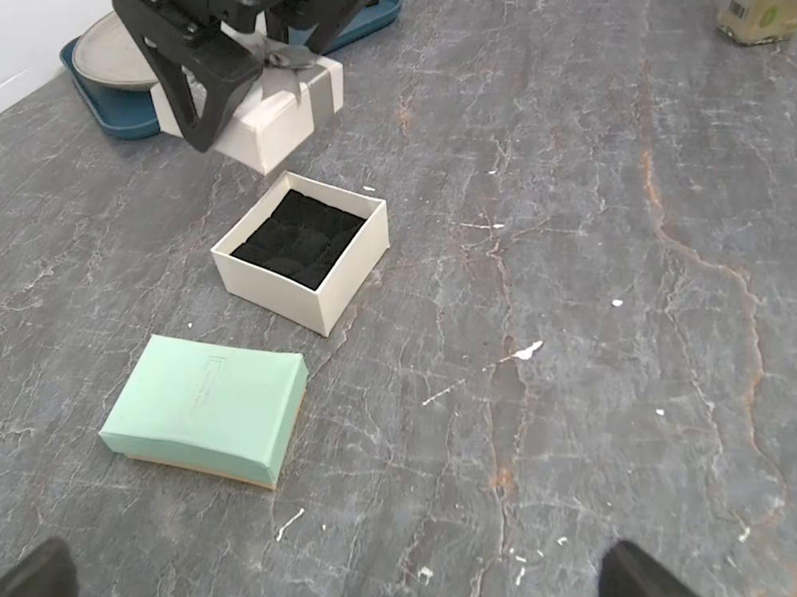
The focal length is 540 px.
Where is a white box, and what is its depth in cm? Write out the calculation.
Position in the image: (315, 308)
Endpoints: (260, 305), (340, 189)
Apparent size = sqrt((340 - 260)^2 + (305 - 189)^2) = 141 px
Physical size: about 7.7 cm
Distance = focal length * physical size / apparent size = 540 * 7.7 / 141 = 29.5 cm
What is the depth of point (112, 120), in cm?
46.0
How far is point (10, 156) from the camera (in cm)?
46.2
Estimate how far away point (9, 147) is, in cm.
47.0
